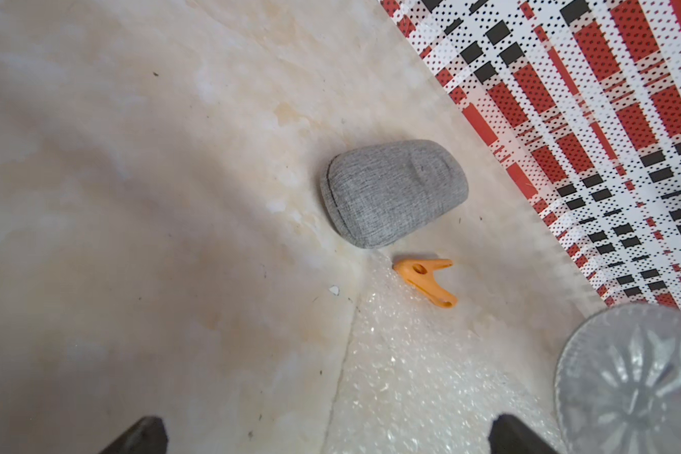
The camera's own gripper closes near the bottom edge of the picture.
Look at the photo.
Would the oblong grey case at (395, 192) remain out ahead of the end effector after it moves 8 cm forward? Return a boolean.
true

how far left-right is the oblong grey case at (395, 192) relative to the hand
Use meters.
0.043 m to the right

